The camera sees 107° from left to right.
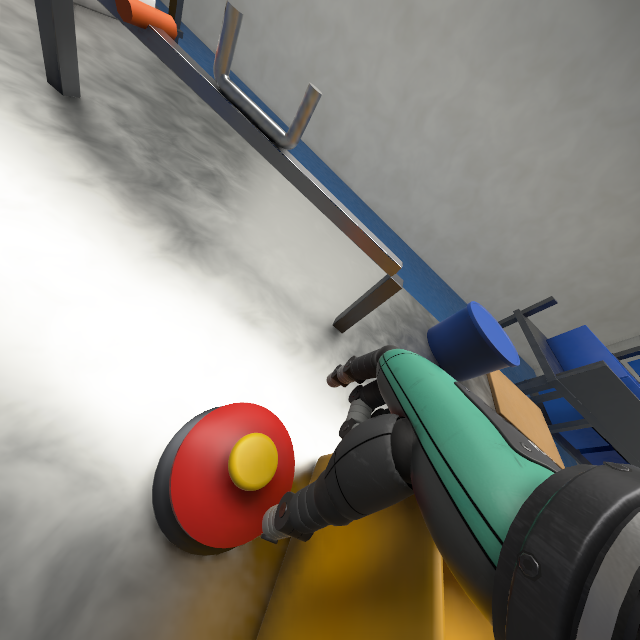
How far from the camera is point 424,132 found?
3131mm

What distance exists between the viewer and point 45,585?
135 millimetres

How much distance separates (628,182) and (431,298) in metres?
2.514

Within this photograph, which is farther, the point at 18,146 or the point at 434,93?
the point at 434,93

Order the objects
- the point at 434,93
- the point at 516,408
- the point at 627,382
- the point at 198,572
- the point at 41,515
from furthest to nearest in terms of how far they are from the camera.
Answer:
the point at 434,93 > the point at 627,382 > the point at 516,408 > the point at 198,572 > the point at 41,515

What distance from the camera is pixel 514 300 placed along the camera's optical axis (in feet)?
12.991

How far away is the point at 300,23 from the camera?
2935 mm

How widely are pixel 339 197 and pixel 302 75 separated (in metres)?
1.697

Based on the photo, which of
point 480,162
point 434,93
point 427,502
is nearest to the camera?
point 427,502

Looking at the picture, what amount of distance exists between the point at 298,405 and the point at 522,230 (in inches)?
176.42

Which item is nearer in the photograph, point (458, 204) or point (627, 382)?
point (627, 382)

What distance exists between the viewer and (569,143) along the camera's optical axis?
2765mm

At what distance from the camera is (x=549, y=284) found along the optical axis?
3656 millimetres

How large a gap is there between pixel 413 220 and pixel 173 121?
156.11 inches

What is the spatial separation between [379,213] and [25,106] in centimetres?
412.0

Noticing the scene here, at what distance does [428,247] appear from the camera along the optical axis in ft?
12.902

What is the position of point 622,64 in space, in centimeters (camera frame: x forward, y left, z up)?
(235.3, -301.6, 254.7)

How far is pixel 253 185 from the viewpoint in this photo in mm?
491

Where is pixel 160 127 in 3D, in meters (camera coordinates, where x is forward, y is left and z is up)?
(0.413, 0.279, 0.337)

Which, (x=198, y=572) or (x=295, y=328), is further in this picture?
(x=295, y=328)

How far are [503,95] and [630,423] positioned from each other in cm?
350.5

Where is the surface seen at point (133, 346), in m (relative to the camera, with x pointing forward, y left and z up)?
(0.220, 0.174, -0.025)

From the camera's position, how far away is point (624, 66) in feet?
7.727
